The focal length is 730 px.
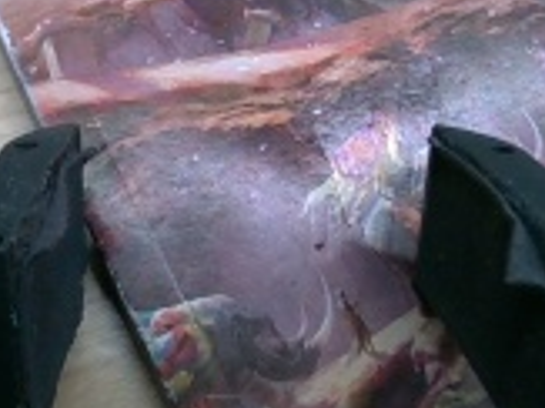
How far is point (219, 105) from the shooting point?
10.4 centimetres

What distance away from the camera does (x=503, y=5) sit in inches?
4.95

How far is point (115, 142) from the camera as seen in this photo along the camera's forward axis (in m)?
0.10

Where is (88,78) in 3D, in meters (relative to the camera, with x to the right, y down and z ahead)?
(-0.027, -0.018, 0.102)

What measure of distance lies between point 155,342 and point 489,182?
0.04 metres

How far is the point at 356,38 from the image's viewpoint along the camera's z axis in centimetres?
11.6

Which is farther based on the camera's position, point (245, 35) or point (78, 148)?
point (245, 35)

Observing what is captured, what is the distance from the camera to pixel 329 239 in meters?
0.10

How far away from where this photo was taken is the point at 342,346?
93 mm

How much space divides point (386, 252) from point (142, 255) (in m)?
0.03

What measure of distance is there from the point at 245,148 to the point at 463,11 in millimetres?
48

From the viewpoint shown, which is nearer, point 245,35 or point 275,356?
point 275,356

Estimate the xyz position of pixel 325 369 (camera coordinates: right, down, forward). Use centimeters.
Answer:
(0.6, 2.0, 9.2)

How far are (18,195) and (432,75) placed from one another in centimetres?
6.8

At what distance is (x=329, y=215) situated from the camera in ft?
0.33

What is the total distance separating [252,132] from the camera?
0.10 metres

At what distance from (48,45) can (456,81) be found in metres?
0.06

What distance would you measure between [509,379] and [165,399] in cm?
4.0

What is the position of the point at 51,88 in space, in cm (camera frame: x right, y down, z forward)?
(-3.2, -1.6, 10.0)

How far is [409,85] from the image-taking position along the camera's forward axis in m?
0.11
